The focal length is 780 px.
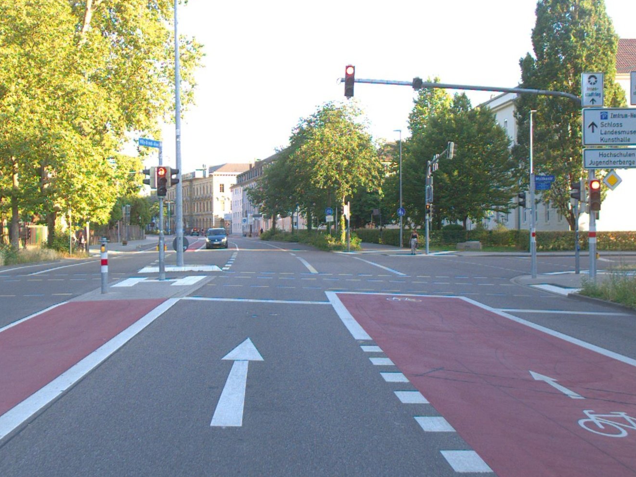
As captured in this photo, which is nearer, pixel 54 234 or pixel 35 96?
pixel 35 96

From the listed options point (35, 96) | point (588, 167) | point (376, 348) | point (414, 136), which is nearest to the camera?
point (376, 348)

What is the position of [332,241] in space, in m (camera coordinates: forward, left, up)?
(58.09, -1.04, -0.23)

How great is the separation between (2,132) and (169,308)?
2455 centimetres

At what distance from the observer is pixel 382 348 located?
34.1ft

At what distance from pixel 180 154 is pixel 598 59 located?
122ft

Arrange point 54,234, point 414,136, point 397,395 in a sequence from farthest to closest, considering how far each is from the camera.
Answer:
point 414,136
point 54,234
point 397,395

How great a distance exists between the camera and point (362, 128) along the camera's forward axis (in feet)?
184

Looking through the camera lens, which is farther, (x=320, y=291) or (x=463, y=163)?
(x=463, y=163)

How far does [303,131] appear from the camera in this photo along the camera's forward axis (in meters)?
63.3

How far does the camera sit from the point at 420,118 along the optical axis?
67.4 metres

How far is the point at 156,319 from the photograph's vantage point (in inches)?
507

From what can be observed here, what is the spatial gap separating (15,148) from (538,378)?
32.9 meters

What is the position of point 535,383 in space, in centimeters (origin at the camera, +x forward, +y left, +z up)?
(817, -223, -143)

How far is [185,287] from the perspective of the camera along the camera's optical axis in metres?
20.0

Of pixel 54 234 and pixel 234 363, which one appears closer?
pixel 234 363

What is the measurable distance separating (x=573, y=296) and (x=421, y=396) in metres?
14.6

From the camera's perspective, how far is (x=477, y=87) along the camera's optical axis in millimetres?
22183

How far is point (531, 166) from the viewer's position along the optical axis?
51.1 metres

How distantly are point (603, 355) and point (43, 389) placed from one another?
7165 millimetres

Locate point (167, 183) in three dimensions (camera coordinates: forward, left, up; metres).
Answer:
(22.37, 4.35, 1.51)

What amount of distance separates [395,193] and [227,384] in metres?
59.0

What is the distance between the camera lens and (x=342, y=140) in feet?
176
